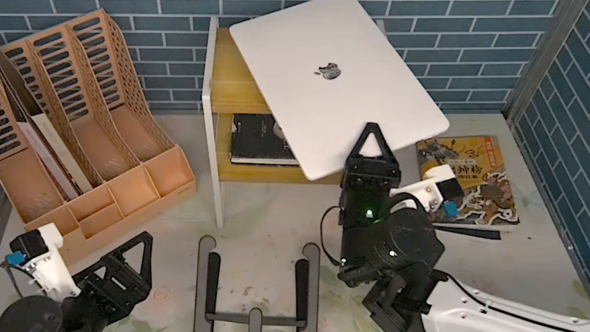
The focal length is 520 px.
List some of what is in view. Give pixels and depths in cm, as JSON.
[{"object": "books in file organizer", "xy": [69, 183], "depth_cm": 93.8}]
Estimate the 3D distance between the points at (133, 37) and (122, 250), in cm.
62.7
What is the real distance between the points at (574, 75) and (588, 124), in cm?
11.8
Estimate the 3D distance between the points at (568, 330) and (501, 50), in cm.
80.7
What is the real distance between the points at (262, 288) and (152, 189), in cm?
28.9
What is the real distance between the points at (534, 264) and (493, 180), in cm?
18.4
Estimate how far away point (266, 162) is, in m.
0.911
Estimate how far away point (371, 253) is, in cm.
56.1
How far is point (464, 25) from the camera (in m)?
1.088
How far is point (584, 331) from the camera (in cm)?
47.5
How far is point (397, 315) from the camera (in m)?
0.584
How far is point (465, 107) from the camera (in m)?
1.266
